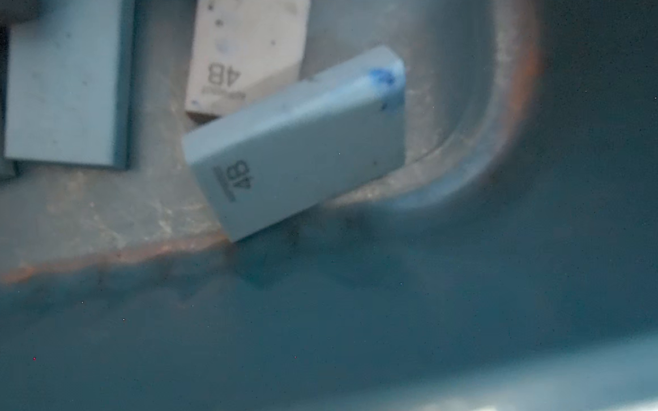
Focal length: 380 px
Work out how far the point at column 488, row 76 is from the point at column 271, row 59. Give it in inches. 2.1 in.
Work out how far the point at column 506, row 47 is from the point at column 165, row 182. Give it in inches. 3.4 in.
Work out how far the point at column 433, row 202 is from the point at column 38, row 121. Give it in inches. 3.5 in.
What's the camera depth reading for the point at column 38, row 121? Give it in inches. 3.0 in.
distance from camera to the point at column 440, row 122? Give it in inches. 3.9 in.
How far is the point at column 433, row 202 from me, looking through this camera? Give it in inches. 3.7 in.
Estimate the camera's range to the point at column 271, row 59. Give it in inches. 3.3 in.
